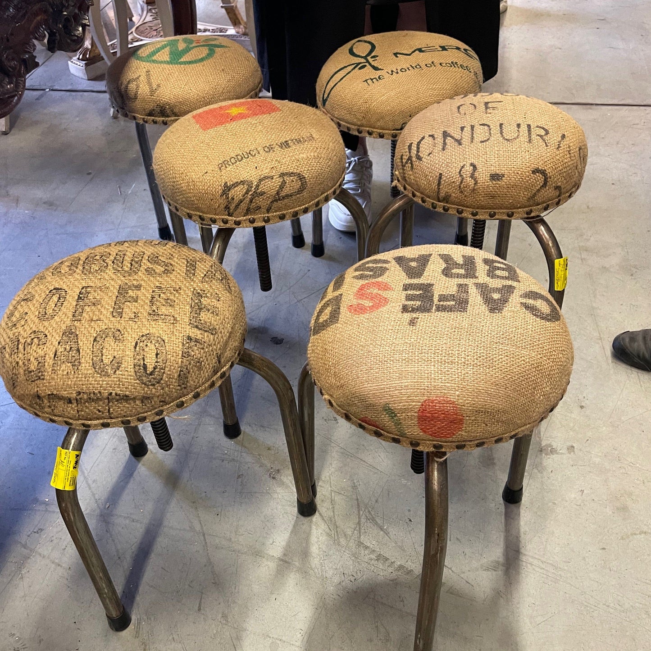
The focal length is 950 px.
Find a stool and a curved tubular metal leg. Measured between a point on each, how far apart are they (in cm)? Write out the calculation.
Stool: pixel (251, 171), depth ≈ 155.8 cm
Curved tubular metal leg: pixel (90, 544), depth ≈ 146.2 cm
Offset in the image plane ≈ 63.4 cm
Depth offset = 155.8 - 146.2 = 9.6 cm
Distance = √(offset in the image plane² + depth offset²) = √(63.4² + 9.6²) = 64.1 cm
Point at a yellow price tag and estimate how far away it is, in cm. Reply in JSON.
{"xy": [66, 469], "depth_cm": 139.7}
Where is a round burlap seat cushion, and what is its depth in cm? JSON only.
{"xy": [440, 348], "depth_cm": 128.2}
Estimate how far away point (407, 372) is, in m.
1.27
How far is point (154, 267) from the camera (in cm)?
145.9
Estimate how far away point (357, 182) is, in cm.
237.7
